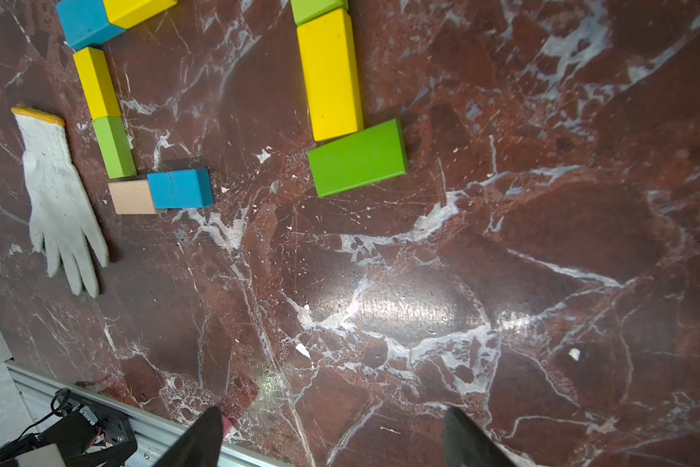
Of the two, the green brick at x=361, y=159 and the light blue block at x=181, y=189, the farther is the light blue block.
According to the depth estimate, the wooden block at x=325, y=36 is 16.4 cm from the camera.
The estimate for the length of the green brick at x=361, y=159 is 6.1 cm.
